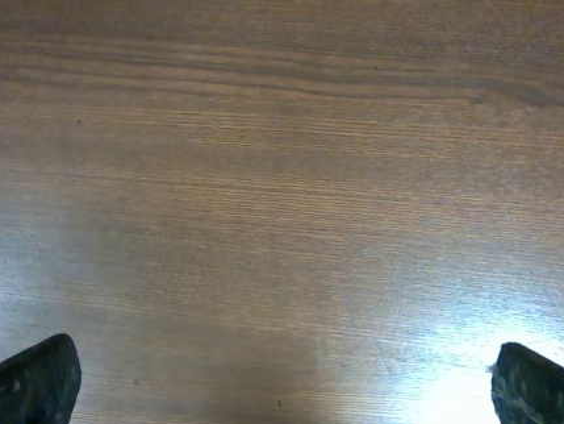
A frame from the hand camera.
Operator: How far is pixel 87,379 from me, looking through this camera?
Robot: It's 35.4 cm away.
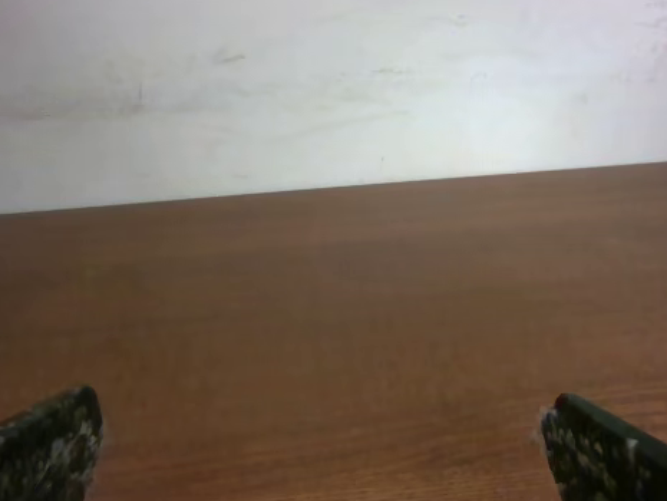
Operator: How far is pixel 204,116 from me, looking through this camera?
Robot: It's 56.6 cm away.
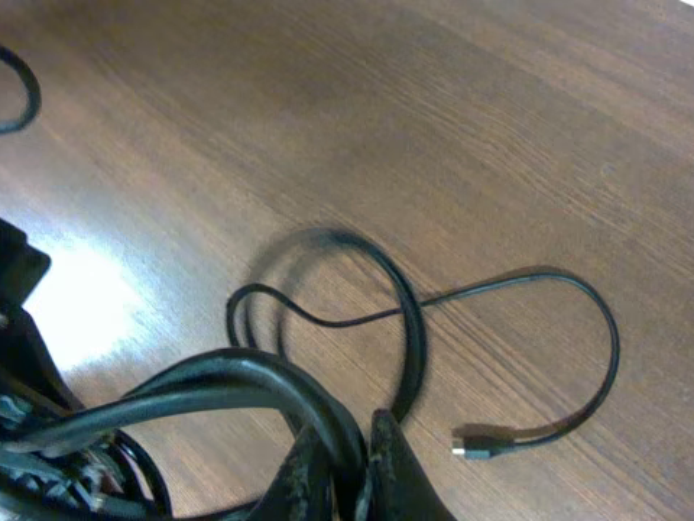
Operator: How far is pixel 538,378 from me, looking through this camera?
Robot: It's 40.2 cm away.
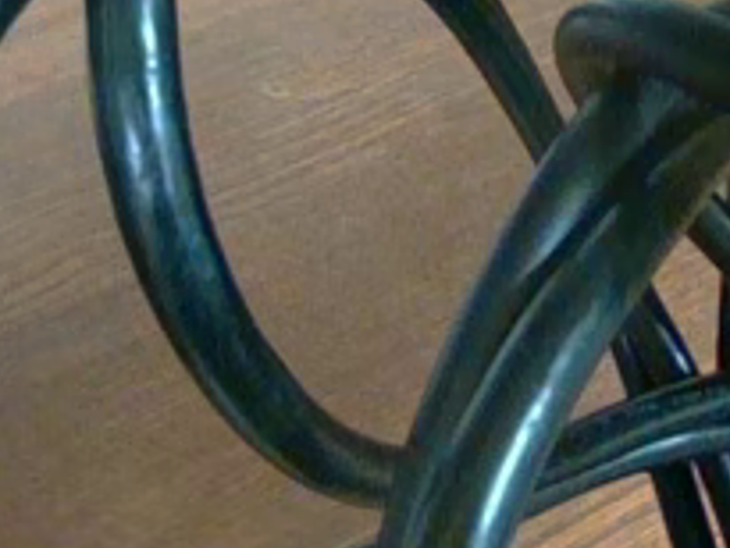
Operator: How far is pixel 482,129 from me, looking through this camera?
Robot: It's 45.4 cm away.
